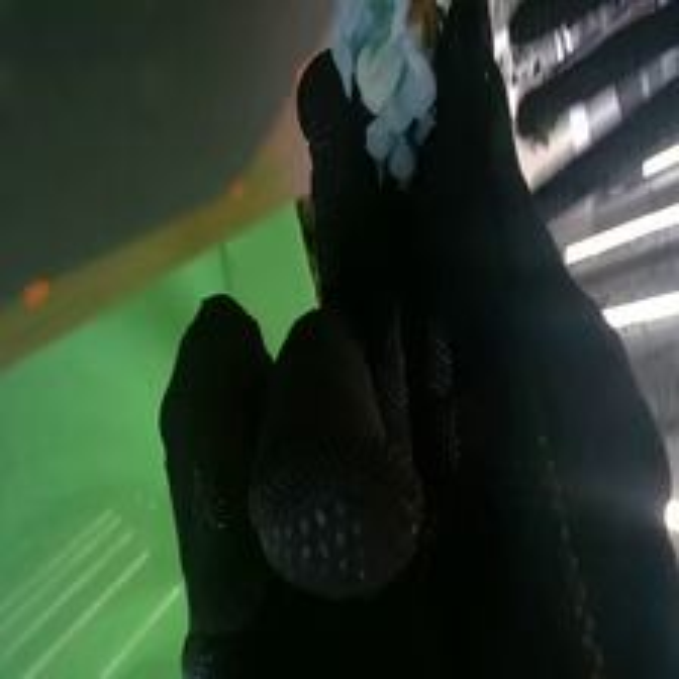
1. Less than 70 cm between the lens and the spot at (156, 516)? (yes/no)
no
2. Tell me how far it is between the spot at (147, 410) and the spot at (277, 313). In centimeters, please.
It comes to 41.6 cm.
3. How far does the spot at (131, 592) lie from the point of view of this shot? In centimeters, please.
95.7 cm from the camera.
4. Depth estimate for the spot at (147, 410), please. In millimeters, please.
I'd estimate 988 mm.
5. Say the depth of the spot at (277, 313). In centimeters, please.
114.3 cm, roughly.
